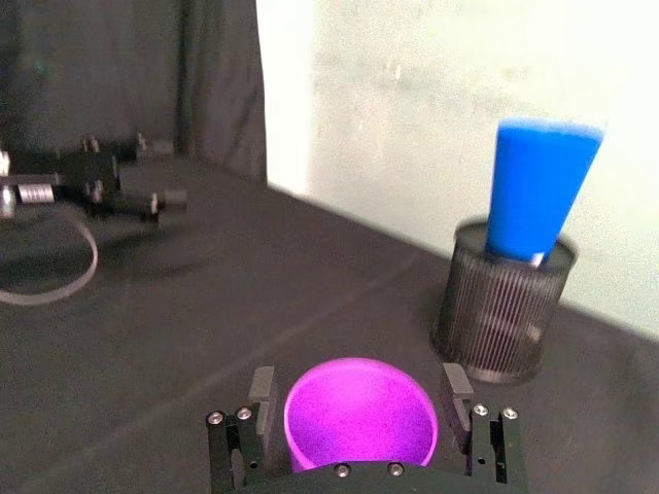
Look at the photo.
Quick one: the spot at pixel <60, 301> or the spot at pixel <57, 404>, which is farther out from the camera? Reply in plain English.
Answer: I think the spot at pixel <60, 301>.
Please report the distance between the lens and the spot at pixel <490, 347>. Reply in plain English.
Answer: Its depth is about 291mm.
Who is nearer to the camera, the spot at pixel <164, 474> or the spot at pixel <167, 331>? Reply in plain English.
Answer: Should be the spot at pixel <164, 474>.
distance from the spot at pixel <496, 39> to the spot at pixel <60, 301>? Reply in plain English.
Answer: Just about 682mm.
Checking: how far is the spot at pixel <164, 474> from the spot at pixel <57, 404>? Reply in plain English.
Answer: Looks like 96mm.
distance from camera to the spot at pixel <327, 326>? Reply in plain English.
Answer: Estimated at 352mm.
